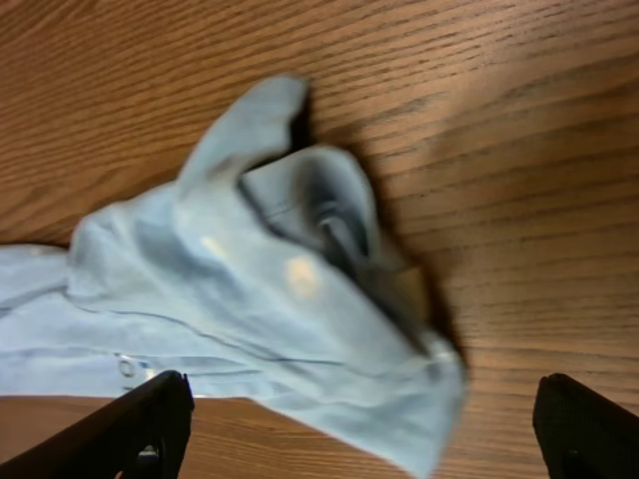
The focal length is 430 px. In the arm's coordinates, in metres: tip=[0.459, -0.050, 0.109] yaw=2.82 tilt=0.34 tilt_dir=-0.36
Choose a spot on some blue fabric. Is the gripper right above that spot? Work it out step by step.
Blue fabric: pixel (310, 346)
Where the gripper would land: (448, 218)
Gap right in the image ≈ -0.061 m
Gap up in the image ≈ -0.072 m
Image right, in the arm's axes = (cos(yaw), sin(yaw)) = (cos(2.82), sin(2.82)) = (-0.949, 0.316)
Image up, in the arm's axes = (-sin(yaw), cos(yaw)) = (-0.316, -0.949)
Move = gap right · image right + gap up · image up = -0.061 · (-0.949, 0.316) + (-0.072) · (-0.316, -0.949) = (0.081, 0.049) m
New position = tip + move = (0.459, -0.050) + (0.081, 0.049) = (0.540, -0.001) m
Distance to move = √(0.081² + 0.049²) = 0.095 m
Lined up (within 0.02 m)? 0.095 ≥ 0.02, so no
